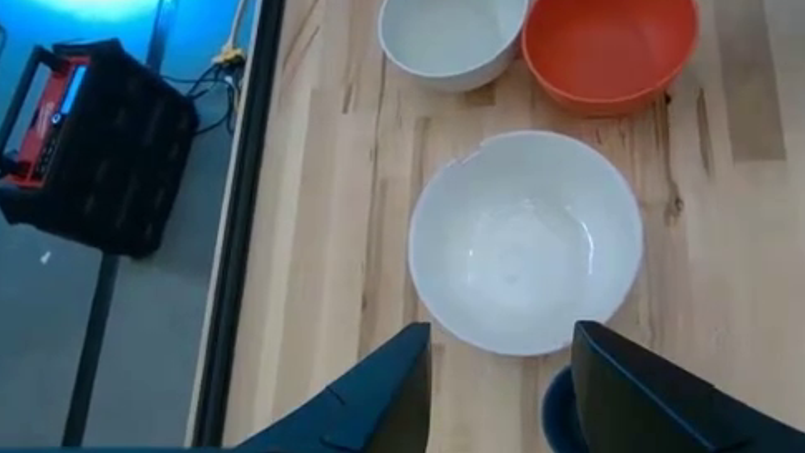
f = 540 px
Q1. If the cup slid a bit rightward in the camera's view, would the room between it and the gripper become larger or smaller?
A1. larger

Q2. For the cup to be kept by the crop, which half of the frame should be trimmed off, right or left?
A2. left

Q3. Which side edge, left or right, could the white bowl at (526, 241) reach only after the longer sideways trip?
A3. left

